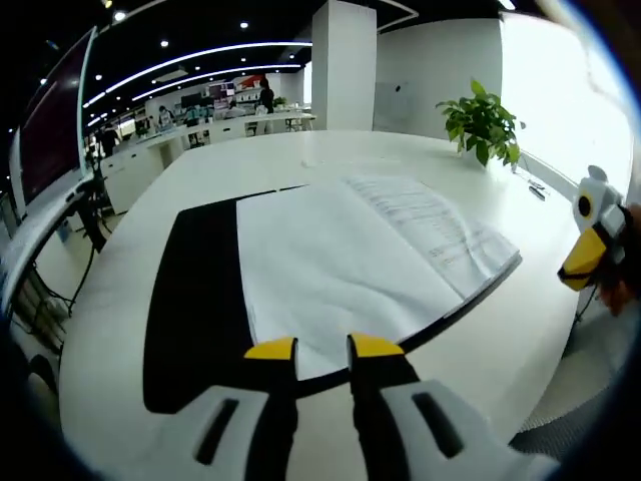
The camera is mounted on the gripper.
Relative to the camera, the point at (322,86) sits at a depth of 91.1 in.
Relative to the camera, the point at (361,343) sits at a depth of 3.8 in.
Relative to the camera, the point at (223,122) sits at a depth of 78.1 in.
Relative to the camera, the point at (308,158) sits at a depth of 20.9 in.
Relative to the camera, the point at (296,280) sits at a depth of 7.7 in.
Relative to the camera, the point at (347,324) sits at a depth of 6.2 in.
